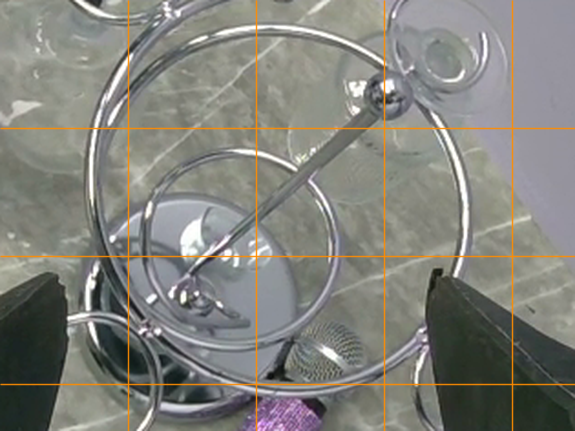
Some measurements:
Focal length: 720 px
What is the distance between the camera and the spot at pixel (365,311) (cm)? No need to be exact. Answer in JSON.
{"value_cm": 52}

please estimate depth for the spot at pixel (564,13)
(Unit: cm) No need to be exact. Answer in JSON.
{"value_cm": 47}

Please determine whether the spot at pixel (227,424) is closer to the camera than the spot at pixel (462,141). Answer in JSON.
{"value": true}

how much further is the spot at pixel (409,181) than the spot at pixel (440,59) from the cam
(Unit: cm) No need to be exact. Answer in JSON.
{"value_cm": 26}

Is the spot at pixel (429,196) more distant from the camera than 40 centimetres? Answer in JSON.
{"value": true}

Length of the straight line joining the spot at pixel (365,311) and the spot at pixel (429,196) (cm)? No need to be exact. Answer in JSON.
{"value_cm": 11}

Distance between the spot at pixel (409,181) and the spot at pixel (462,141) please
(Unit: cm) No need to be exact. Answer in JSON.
{"value_cm": 6}

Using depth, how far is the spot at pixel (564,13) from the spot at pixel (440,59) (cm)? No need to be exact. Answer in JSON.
{"value_cm": 22}

